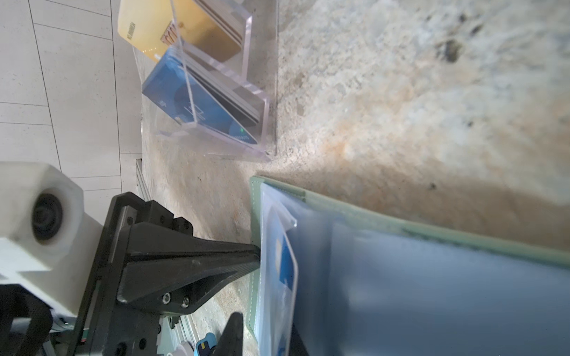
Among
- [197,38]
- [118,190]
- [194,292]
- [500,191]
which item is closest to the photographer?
[500,191]

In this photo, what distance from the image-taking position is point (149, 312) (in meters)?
0.13

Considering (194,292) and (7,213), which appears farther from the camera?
(194,292)

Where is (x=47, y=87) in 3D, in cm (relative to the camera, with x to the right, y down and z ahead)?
(-47.0, -17.0, 41.7)

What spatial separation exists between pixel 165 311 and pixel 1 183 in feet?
0.34

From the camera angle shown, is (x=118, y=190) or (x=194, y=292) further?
(x=118, y=190)

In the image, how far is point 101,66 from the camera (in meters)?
0.46

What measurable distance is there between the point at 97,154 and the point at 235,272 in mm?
574

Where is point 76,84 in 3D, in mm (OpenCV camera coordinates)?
(-428, -181, 442)

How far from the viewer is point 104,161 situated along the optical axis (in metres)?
0.53

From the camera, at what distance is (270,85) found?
13.0 cm

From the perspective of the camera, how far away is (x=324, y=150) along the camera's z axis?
0.11 metres

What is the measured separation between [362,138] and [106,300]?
0.15m

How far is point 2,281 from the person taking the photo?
0.08 m

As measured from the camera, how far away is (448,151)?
0.247ft

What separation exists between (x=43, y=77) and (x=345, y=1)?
0.59 metres

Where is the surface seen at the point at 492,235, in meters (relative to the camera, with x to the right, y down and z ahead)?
(0.053, 0.014, 0.068)

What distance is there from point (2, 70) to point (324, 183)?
61.6 cm

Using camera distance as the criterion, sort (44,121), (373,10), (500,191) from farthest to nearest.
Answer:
(44,121)
(373,10)
(500,191)

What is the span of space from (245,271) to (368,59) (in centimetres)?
12.4

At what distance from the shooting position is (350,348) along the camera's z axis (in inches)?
3.79

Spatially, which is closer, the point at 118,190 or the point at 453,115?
the point at 453,115

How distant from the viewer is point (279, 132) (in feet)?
0.43
